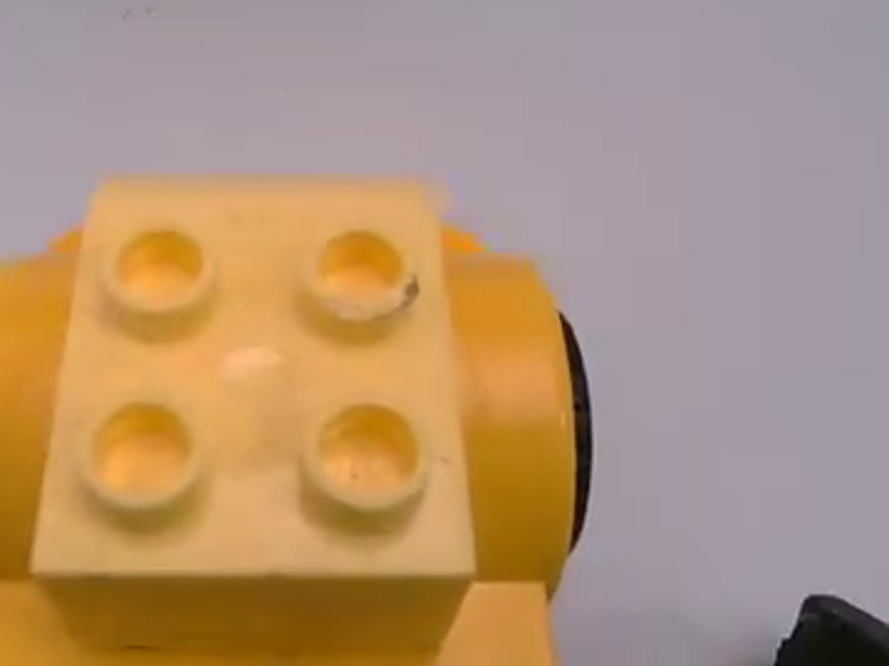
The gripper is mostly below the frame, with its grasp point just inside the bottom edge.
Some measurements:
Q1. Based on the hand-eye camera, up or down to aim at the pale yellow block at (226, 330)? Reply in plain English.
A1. Judging by the wrist camera, the tool tip reaches alignment with the pale yellow block at (226, 330) by moving up.

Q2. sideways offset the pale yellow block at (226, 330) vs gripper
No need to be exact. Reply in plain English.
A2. The lateral shift required before the jaws line up with the pale yellow block at (226, 330) is 7 mm to the left.

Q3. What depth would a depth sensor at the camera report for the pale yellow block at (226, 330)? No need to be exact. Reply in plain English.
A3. The pale yellow block at (226, 330) appears at a camera distance of 78 mm.

